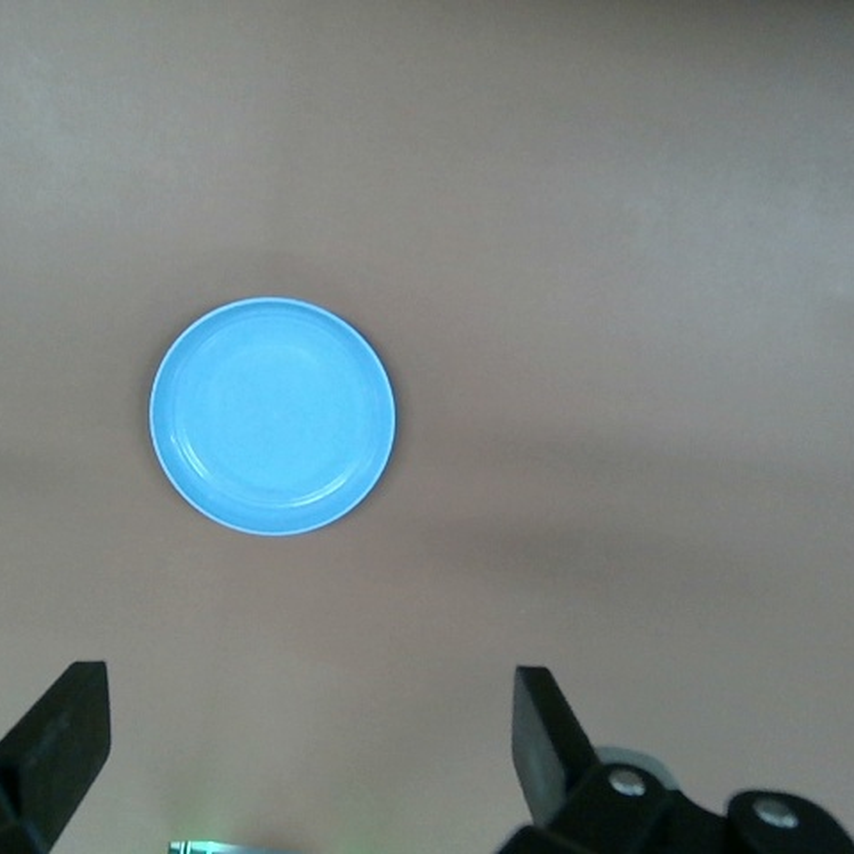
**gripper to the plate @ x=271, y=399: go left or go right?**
I'm going with left.

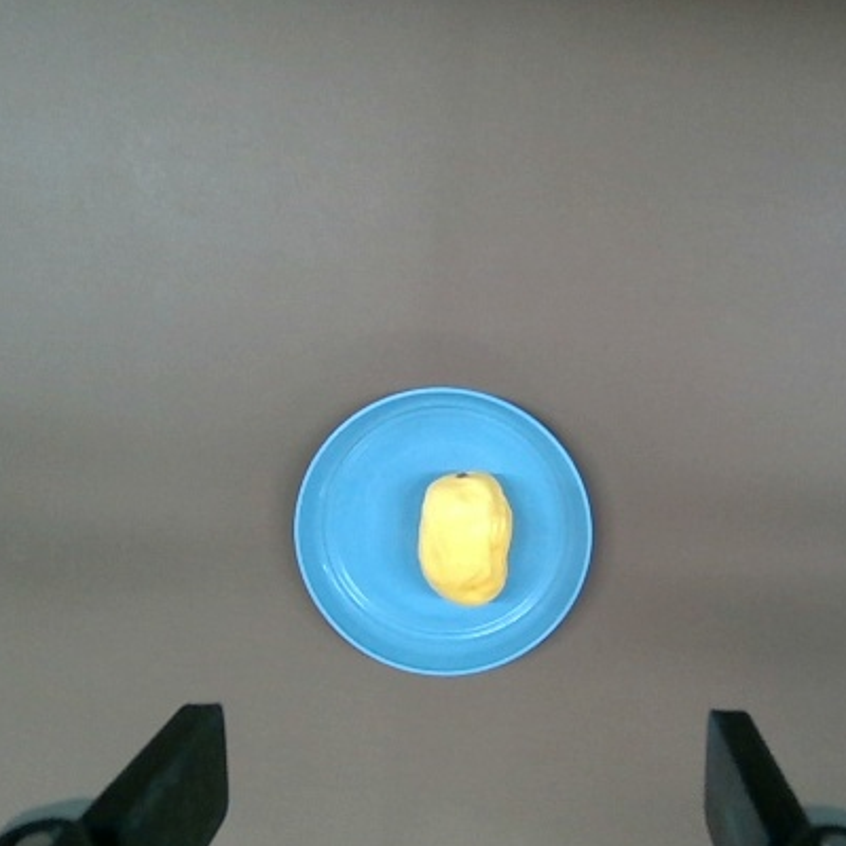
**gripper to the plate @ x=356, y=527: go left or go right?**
I'm going with left.

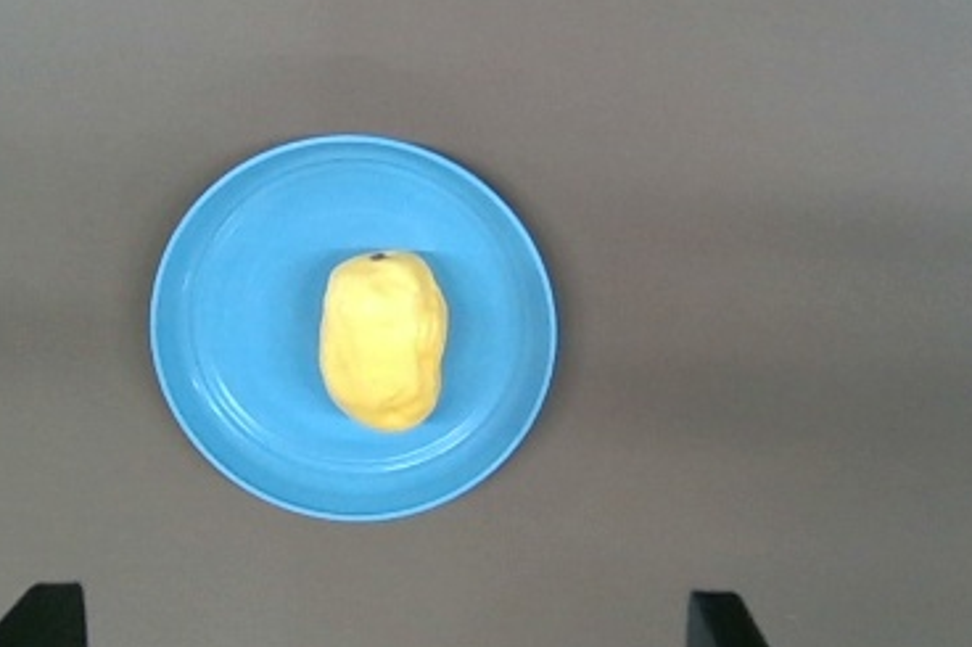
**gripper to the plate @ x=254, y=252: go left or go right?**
I'm going with left.

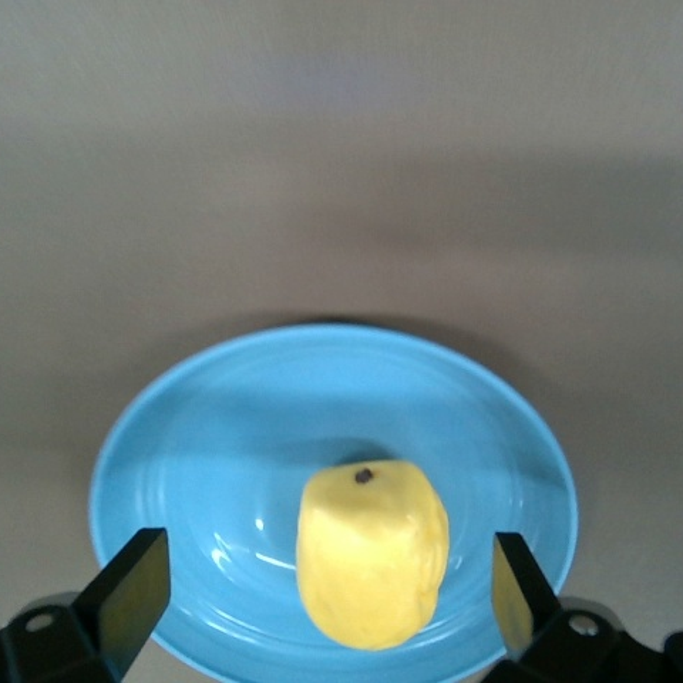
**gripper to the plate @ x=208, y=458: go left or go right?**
I'm going with left.

